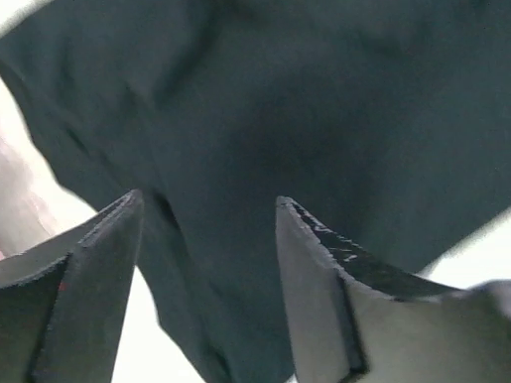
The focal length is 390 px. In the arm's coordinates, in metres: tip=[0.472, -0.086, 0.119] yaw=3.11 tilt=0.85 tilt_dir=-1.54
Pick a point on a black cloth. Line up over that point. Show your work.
Black cloth: at (345, 65)
Where the gripper would land: (225, 180)
Error right in the picture: about 0.073 m
Error up in the picture: about 0.072 m
Picture right, in the arm's axes = (cos(yaw), sin(yaw)) = (cos(3.11), sin(3.11)) = (-1.000, 0.032)
Picture up, in the arm's axes = (-sin(yaw), cos(yaw)) = (-0.032, -1.000)
Move = error right * picture right + error up * picture up = 0.073 * (-1.000, 0.032) + 0.072 * (-0.032, -1.000) = (-0.075, -0.070) m
New position = tip + move = (0.472, -0.086) + (-0.075, -0.070) = (0.397, -0.156) m
Length of the move = sqrt((-0.075)^2 + (-0.070)^2) = 0.103 m
Lined up before moving (within 0.02 m)? 0.103 >= 0.02, so no
